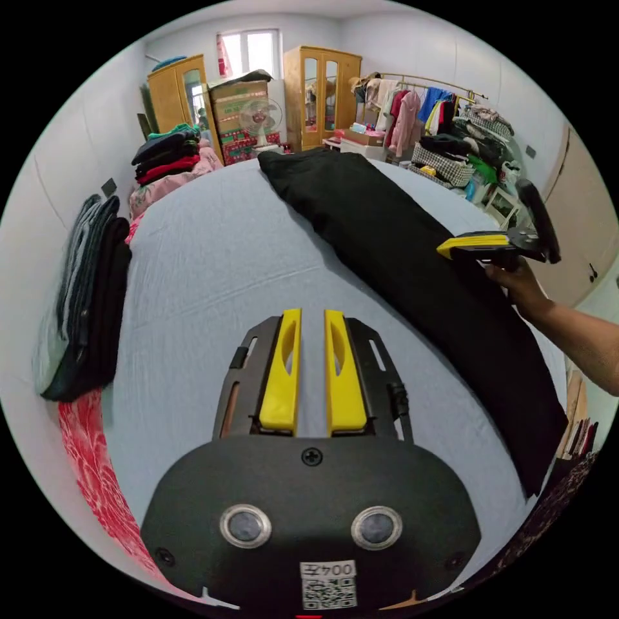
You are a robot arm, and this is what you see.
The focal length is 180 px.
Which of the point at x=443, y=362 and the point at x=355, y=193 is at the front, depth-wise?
The point at x=443, y=362
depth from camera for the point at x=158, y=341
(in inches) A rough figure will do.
8 inches
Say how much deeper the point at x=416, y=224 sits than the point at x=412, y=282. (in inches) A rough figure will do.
3 inches
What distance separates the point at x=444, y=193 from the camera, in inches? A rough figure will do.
18 inches
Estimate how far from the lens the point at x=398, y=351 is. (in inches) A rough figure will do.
8 inches
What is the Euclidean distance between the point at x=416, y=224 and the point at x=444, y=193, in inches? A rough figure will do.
15 inches
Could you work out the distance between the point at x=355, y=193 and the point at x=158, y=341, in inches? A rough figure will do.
19 inches
